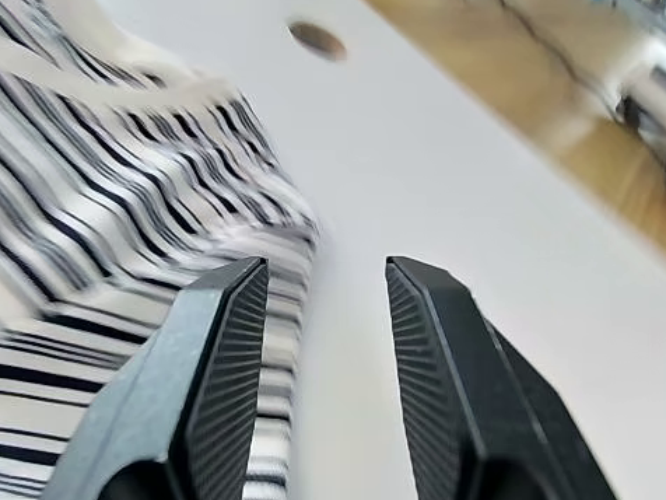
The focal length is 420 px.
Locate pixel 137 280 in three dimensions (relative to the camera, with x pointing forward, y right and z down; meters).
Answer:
(0.155, -0.071, 0.011)

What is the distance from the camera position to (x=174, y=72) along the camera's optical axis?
8.59 inches

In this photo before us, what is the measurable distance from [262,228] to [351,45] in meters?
0.23

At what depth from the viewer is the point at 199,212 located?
0.597 ft

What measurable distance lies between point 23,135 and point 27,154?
11 millimetres

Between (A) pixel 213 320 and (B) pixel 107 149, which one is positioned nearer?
(A) pixel 213 320

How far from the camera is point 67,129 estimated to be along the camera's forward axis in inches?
7.01

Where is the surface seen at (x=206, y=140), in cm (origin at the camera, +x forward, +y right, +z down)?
(20.3, -6.1, -5.2)

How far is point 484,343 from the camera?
0.218ft

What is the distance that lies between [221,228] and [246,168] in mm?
39

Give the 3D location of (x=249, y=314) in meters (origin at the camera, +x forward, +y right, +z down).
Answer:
(0.083, -0.016, 0.012)

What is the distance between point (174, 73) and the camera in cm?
21.7

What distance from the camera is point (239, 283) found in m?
0.08

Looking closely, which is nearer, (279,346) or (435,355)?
(435,355)

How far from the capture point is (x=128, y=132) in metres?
0.19

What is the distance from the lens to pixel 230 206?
189 millimetres

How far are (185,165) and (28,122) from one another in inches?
2.43

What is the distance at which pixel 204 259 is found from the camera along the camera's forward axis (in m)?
0.17

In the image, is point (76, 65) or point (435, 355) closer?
point (435, 355)

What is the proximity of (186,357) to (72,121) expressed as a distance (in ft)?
0.54
